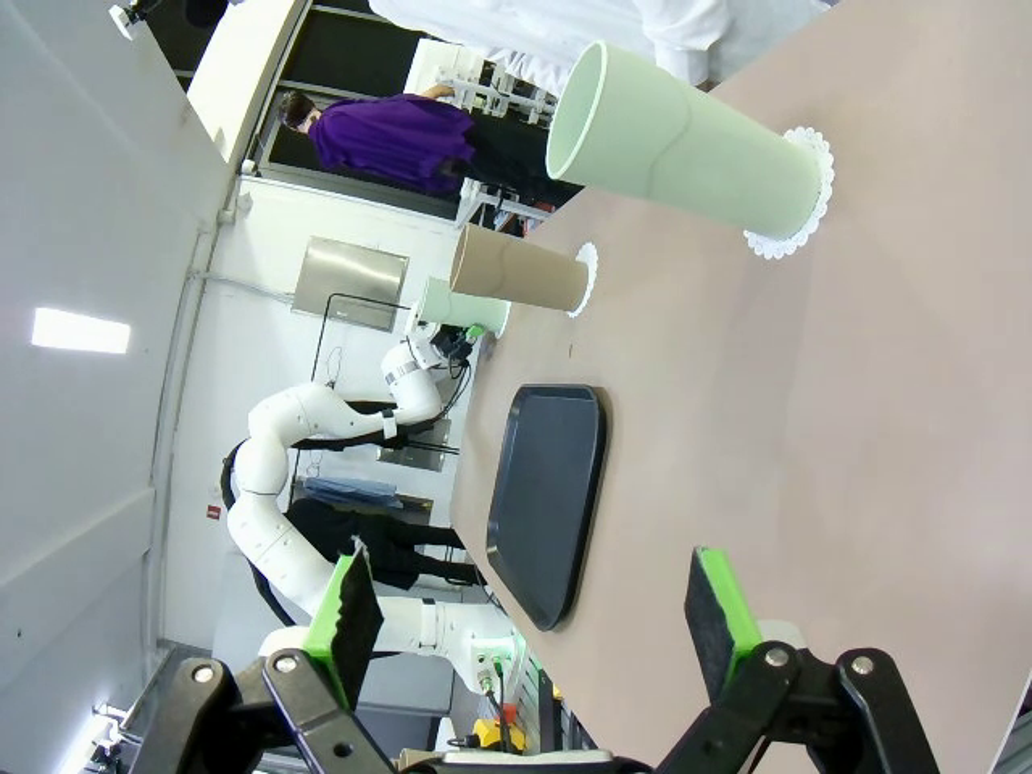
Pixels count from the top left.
the tan cup seen at [495, 265] to the mint cup seen at [636, 133] dist (m):
0.384
the tan cup seen at [495, 265] grasp width (m):
0.071
the tan cup seen at [495, 265] distance from viewpoint (m):
0.651
